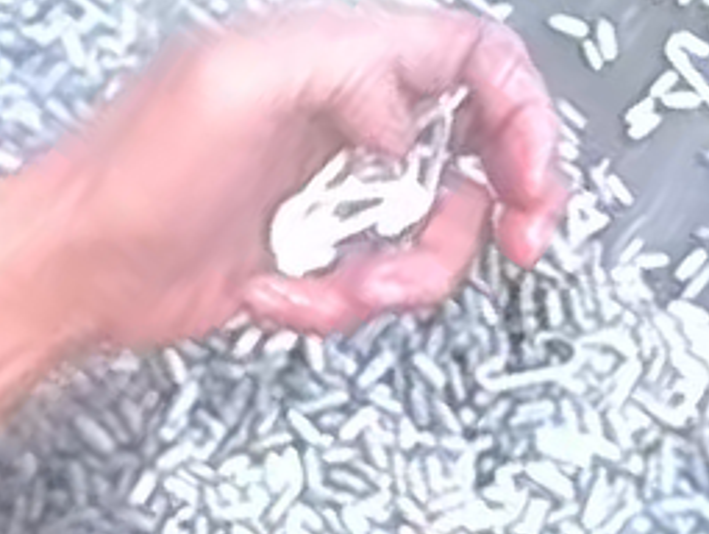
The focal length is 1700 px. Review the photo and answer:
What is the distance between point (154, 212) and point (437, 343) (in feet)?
0.618

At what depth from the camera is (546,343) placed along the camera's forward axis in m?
0.537

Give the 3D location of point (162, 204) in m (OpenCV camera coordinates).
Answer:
(-0.040, -0.013, 0.361)

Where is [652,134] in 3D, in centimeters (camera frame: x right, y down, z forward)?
(10.0, -4.4, 56.5)

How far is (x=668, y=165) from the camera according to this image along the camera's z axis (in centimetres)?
56.4

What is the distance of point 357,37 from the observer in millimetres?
359

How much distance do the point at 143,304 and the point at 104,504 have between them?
0.149m

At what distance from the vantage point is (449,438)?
0.523 m

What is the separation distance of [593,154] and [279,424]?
0.461 feet

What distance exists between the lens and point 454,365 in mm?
532

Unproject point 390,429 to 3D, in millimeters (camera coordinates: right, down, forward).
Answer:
(11, 49, 522)

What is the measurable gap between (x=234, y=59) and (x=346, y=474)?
19.4cm

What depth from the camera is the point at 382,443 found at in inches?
20.42

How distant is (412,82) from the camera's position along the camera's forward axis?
0.377m

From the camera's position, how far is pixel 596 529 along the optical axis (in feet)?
1.681

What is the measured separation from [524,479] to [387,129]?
177mm

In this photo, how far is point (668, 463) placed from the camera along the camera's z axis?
1.740 ft

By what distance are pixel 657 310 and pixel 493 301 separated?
5.5 cm
